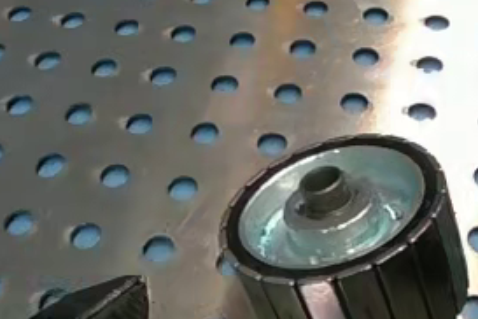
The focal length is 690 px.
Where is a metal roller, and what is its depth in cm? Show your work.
Location: (338, 239)
Opposite edges: (254, 306), (450, 208)
Size in the image = √((450 - 254)² + (306 - 208)²) = 219 px
Physical size ≈ 3.3 cm
Depth = focal length · physical size / size in the image = 690 · 3.3 / 219 = 10.4 cm
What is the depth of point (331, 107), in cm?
15.8
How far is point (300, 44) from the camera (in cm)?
17.4
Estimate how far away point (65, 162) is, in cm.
15.3
